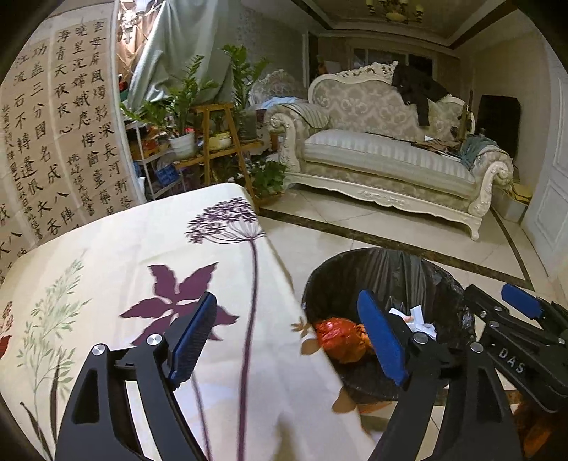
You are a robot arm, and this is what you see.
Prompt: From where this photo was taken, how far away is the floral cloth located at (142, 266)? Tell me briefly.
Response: Its depth is about 10 inches.

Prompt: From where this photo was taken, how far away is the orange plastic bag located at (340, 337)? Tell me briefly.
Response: Its depth is about 10 inches.

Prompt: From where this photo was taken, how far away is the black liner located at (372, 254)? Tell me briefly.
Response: Its depth is about 15 inches.

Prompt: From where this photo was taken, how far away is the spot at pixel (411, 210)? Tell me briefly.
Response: Its depth is about 53 inches.

